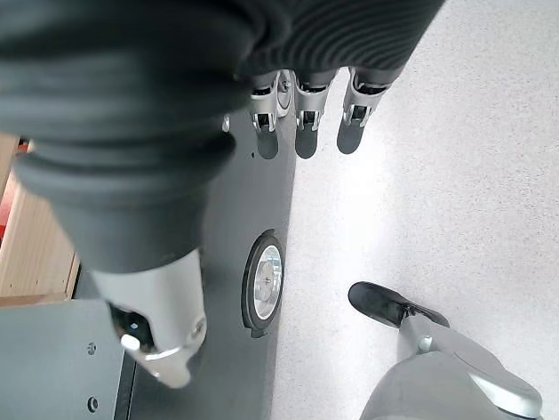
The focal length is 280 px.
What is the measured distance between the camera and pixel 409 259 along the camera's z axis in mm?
579

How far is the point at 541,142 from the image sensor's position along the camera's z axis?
0.559 metres

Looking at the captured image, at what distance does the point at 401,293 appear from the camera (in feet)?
1.871

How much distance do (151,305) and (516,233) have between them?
667mm

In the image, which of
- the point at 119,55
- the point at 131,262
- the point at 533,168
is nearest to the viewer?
the point at 119,55

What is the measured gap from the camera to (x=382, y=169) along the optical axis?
0.634m

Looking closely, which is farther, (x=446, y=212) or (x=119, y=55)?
(x=446, y=212)

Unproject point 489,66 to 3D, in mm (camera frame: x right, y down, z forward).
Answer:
(437, -299, 617)

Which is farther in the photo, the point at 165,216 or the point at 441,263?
the point at 441,263

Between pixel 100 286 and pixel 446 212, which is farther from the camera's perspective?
pixel 446 212

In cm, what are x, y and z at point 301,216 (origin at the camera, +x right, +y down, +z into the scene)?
(5.2, 1.6, 66.3)

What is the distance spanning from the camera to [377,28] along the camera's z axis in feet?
0.231

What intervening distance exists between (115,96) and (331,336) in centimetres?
62.9

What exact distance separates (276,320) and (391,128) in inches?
19.72

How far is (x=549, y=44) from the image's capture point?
1.937ft

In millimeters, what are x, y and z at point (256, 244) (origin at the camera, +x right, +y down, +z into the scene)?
(-42, 63, 506)

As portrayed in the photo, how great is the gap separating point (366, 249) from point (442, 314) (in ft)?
0.592

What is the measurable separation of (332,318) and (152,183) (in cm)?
60.7

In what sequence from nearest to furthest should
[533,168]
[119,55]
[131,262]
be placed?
[119,55], [131,262], [533,168]

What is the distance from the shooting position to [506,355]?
502mm

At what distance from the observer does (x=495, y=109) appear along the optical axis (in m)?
0.595

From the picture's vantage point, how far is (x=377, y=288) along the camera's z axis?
57.5cm

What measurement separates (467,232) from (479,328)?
0.178 m
